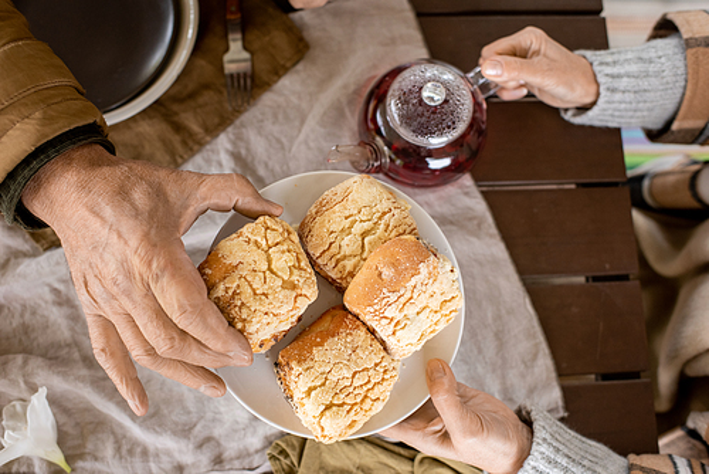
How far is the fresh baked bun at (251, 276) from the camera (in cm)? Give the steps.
Endpoints: (227, 236), (296, 325)
Physical span ≈ 7.7 cm
Span in pixels = sqrt((296 - 227)^2 + (325 - 236)^2) = 113 px
Focal length ≈ 780 px
Distance from the camera = focal length * physical span / span in pixels = 780 * 7.7 / 113 = 53.2 cm
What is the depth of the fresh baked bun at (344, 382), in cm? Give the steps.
Endpoints: (294, 412), (377, 339)
Physical span ≈ 7.7 cm
Span in pixels = sqrt((377 - 294)^2 + (412 - 339)^2) = 111 px
Distance from the camera = focal length * physical span / span in pixels = 780 * 7.7 / 111 = 54.1 cm
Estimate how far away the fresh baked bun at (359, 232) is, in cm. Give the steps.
Endpoints: (313, 266), (402, 200)
Physical span ≈ 8.0 cm
Span in pixels = sqrt((402 - 313)^2 + (266 - 200)^2) = 111 px
Distance from the camera = focal length * physical span / span in pixels = 780 * 8.0 / 111 = 56.2 cm
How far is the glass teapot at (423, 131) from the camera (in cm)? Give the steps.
Endpoints: (331, 149), (481, 148)
Physical span ≈ 11.7 cm
Span in pixels = sqrt((481 - 331)^2 + (149 - 148)^2) = 150 px
Distance from the camera = focal length * physical span / span in pixels = 780 * 11.7 / 150 = 60.8 cm
